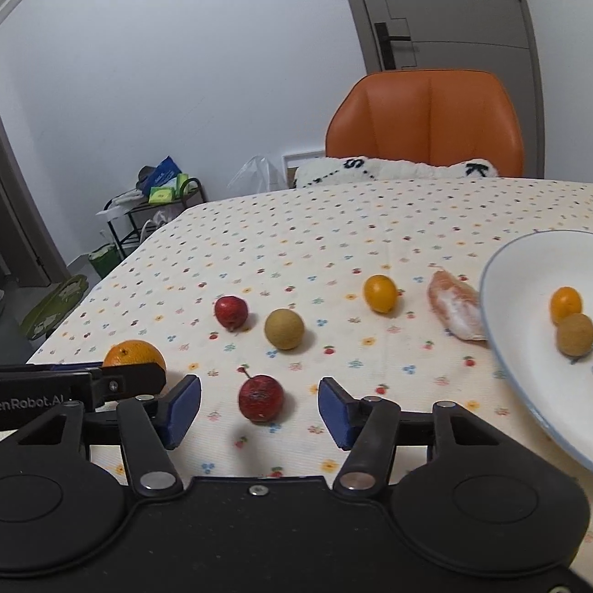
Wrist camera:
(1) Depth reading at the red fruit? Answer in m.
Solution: 0.17 metres
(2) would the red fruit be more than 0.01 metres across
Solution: Yes
